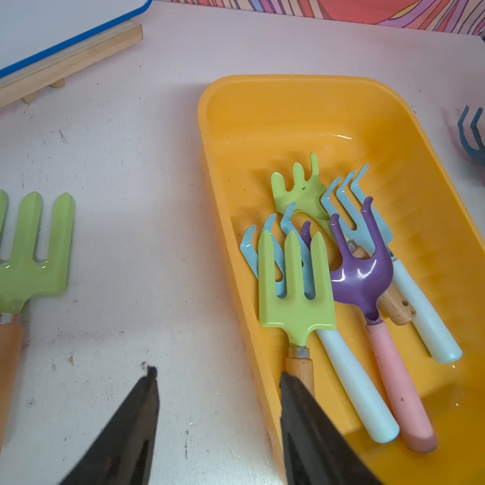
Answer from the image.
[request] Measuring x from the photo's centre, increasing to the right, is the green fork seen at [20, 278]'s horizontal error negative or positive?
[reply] Negative
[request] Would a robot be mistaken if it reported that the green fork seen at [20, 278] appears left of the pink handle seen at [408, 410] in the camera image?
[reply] No
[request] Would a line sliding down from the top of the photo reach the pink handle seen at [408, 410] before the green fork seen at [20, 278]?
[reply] No
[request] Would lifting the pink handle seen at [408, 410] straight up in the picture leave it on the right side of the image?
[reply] Yes
